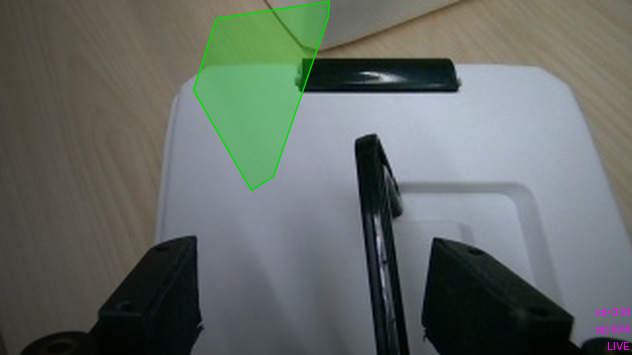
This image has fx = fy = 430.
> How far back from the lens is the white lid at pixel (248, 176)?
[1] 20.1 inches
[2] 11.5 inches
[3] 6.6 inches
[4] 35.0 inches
[3] 6.6 inches
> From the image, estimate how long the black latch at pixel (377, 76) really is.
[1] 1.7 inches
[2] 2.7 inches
[2] 2.7 inches
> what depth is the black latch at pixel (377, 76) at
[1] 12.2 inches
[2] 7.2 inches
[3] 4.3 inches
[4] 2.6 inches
[2] 7.2 inches
